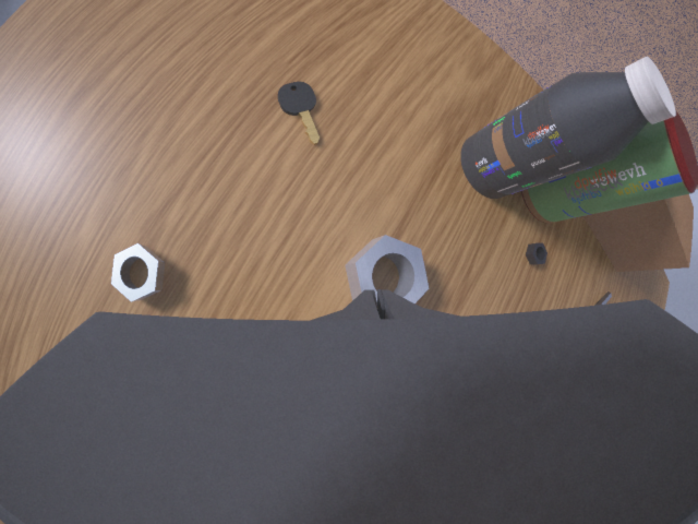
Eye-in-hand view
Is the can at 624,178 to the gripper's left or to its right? Right
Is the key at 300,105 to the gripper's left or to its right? Left
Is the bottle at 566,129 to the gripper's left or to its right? Right
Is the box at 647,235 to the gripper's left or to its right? Right
